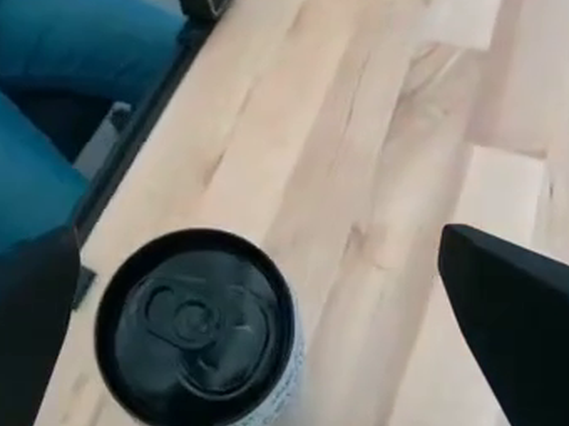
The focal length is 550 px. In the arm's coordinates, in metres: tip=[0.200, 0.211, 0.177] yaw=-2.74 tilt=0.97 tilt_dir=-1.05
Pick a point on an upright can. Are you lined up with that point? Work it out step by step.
Upright can: at (193, 334)
Where the gripper would land if lowered vertically: (283, 312)
Error right in the image ≈ -0.024 m
Error up in the image ≈ -0.005 m
Image right, in the arm's axes = (cos(yaw), sin(yaw)) = (cos(-2.74), sin(-2.74)) = (-0.920, -0.391)
Image up, in the arm's axes = (-sin(yaw), cos(yaw)) = (0.391, -0.920)
Move = error right * image right + error up * image up = -0.024 * (-0.920, -0.391) + (-0.005) * (0.391, -0.920) = (0.020, 0.014) m
New position = tip + move = (0.200, 0.211) + (0.020, 0.014) = (0.220, 0.225) m
Distance to move = sqrt(0.020^2 + 0.014^2) = 0.024 m
Lined up (within 0.02 m)? 0.024 >= 0.02, so no
